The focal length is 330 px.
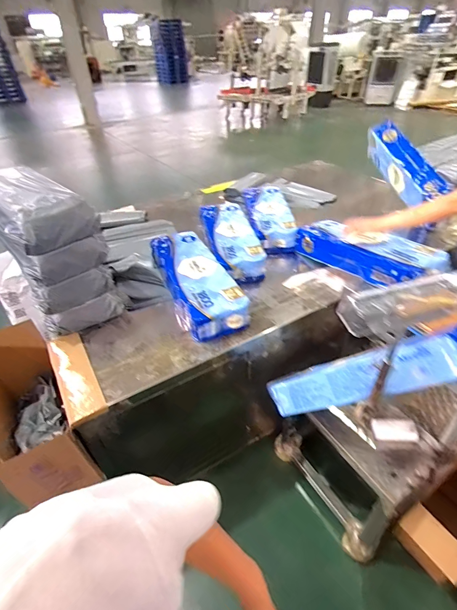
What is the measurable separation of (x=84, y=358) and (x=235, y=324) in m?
0.52

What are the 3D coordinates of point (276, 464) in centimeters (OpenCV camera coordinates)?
(23.2, 77.6, 160.9)

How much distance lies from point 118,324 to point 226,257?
1.720 ft

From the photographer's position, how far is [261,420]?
5.608 ft

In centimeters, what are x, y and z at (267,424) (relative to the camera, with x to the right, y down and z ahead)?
(19.6, 60.4, 168.4)

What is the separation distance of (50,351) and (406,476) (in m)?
1.21

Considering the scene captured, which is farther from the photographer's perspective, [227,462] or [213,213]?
[213,213]

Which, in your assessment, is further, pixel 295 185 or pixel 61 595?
pixel 295 185

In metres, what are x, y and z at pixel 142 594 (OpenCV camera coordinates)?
(-0.060, 0.200, 0.229)

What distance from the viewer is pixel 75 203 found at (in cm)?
101.5

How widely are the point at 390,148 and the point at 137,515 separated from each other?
2.06 m

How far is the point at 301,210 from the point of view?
6.908 feet

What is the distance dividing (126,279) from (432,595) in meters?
1.65

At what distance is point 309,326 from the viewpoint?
1313 millimetres

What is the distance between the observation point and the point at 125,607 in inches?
8.17

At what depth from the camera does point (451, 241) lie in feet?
5.49

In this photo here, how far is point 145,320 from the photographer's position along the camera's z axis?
1.28 metres

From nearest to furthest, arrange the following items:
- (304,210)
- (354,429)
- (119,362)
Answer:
(119,362) < (354,429) < (304,210)

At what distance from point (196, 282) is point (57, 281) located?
46.4cm

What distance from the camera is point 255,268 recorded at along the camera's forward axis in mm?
1382

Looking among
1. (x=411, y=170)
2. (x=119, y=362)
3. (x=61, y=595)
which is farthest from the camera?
(x=411, y=170)

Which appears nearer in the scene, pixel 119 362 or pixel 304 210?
pixel 119 362

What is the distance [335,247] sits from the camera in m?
1.39
